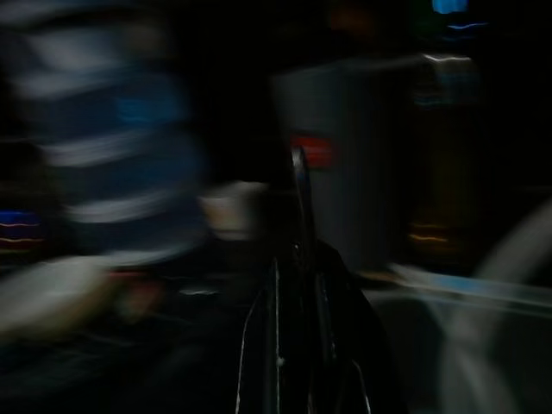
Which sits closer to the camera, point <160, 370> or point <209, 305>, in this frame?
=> point <160, 370>
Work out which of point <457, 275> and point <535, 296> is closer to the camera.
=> point <535, 296>
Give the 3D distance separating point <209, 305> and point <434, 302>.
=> 25.7 centimeters
